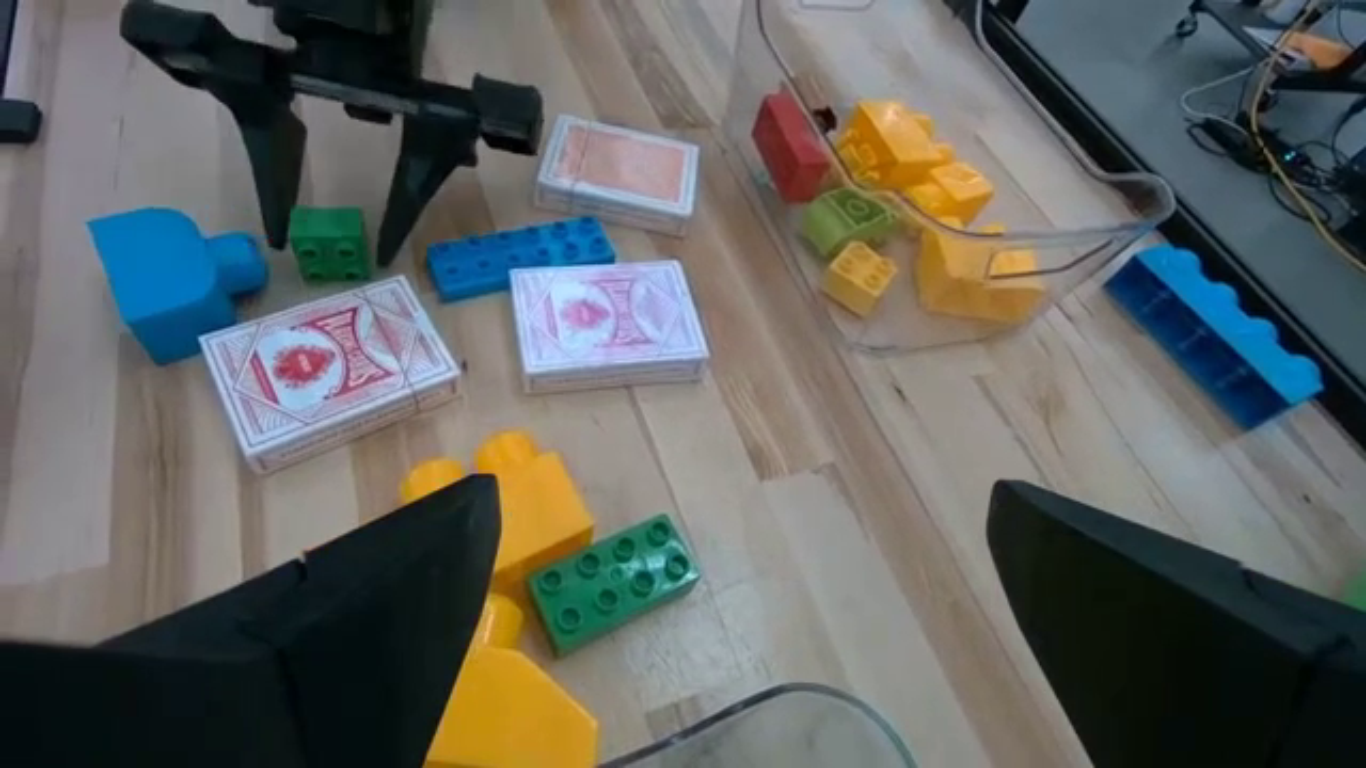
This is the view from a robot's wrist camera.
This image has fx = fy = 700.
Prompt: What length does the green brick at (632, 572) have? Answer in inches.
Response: Around 2.5 in

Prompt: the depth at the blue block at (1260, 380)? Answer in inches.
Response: Around 16.3 in

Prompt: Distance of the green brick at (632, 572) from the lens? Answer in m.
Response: Around 0.281 m

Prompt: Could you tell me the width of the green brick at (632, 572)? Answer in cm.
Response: Around 3.3 cm

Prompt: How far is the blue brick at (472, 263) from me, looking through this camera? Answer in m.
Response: Around 0.363 m

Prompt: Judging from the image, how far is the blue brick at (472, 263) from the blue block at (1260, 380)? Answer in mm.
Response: Around 464 mm

